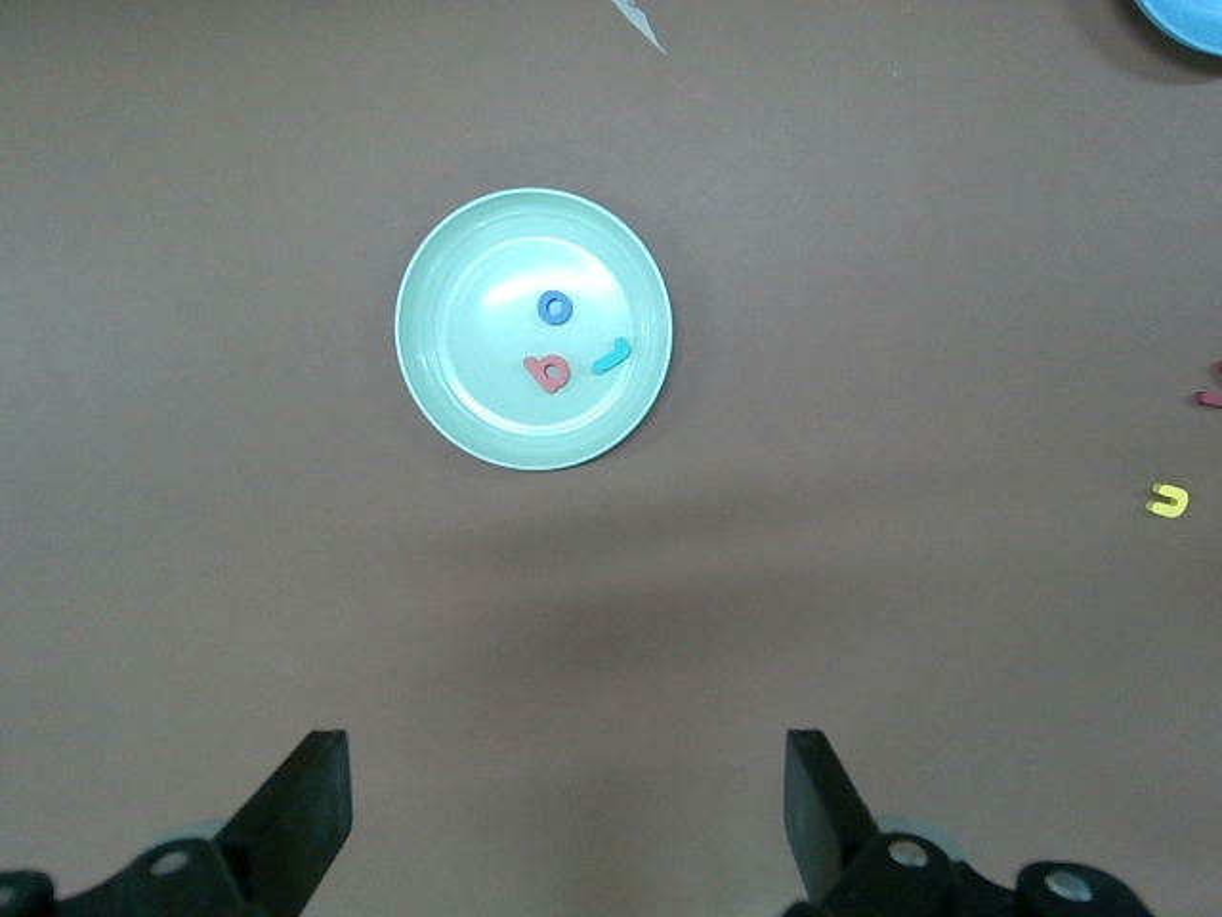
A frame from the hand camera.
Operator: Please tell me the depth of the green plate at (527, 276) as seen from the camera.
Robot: about 0.536 meters
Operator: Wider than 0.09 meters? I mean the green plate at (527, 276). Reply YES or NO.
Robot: YES
